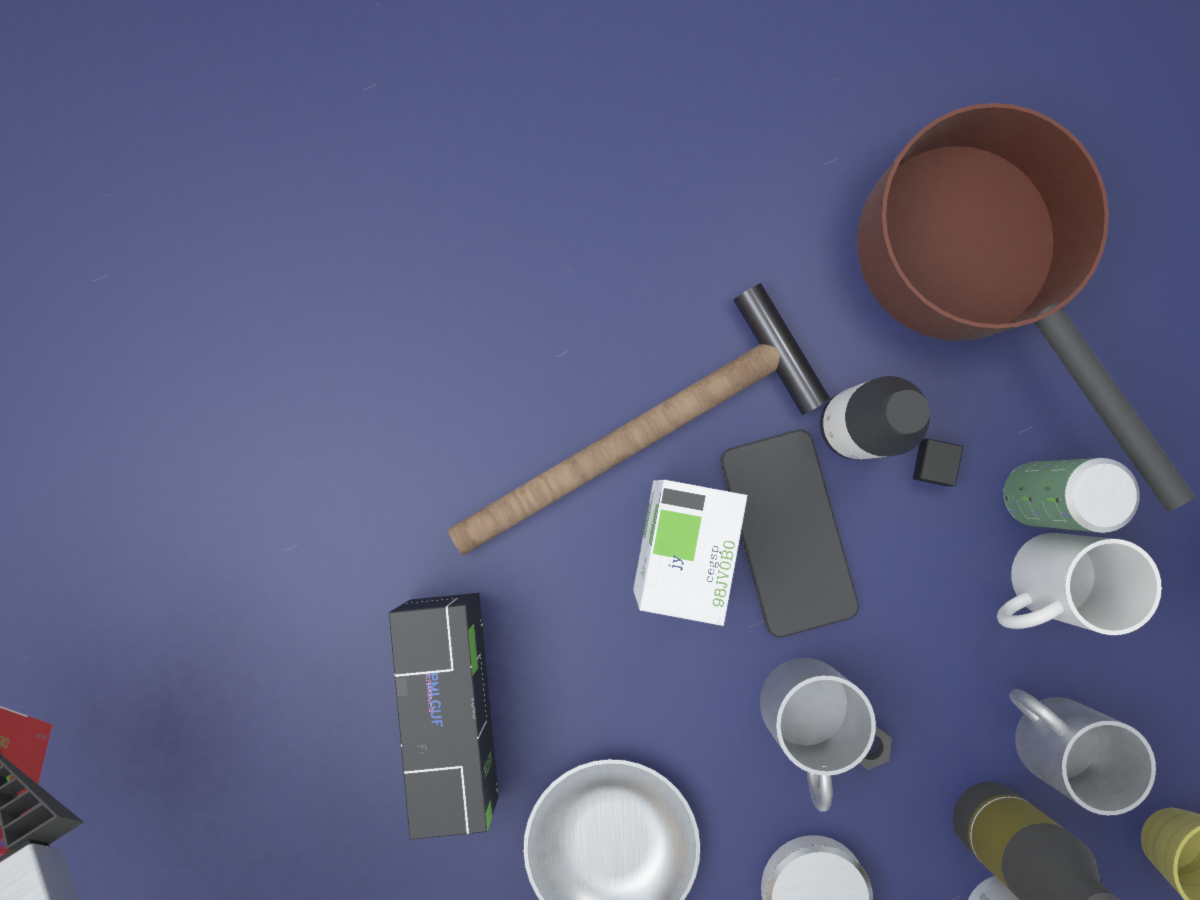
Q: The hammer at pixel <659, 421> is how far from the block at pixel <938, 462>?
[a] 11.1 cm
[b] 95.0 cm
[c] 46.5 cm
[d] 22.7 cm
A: d
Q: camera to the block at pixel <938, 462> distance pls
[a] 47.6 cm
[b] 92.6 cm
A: b
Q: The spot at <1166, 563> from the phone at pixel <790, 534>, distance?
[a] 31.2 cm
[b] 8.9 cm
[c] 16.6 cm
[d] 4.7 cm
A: a
